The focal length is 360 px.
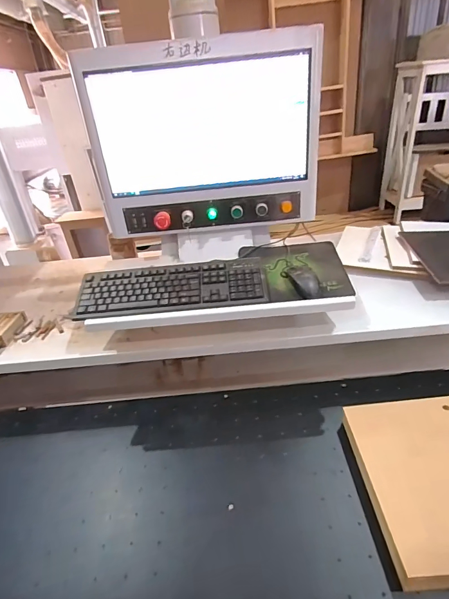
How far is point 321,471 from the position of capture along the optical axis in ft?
2.28

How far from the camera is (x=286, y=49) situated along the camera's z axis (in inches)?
29.15

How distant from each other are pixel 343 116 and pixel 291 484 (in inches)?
75.07

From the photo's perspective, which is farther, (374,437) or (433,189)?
(433,189)

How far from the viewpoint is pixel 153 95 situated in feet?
2.57

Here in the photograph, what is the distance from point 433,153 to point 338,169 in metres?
0.51

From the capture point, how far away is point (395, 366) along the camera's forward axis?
1.17 m

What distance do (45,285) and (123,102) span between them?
0.69 m

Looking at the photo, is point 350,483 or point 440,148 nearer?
point 350,483

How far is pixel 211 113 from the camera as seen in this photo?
0.81m

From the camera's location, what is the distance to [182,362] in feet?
4.00

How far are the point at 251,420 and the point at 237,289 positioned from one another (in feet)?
0.98

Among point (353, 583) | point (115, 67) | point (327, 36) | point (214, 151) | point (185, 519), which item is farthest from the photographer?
point (327, 36)

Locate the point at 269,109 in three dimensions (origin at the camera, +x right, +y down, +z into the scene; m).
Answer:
(0.100, -0.427, 0.803)

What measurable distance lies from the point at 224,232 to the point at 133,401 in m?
0.49

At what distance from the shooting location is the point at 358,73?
72.61 inches

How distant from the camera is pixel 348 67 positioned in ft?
5.91

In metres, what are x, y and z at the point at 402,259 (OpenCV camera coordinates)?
(0.511, -0.114, 1.028)

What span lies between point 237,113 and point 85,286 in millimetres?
533

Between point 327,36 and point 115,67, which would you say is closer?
point 115,67

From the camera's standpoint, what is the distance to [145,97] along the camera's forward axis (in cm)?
78.5

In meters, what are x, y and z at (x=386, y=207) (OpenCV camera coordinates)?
(0.981, -0.556, 2.170)

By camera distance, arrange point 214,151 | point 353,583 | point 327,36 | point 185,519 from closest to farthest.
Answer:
point 353,583 → point 185,519 → point 214,151 → point 327,36
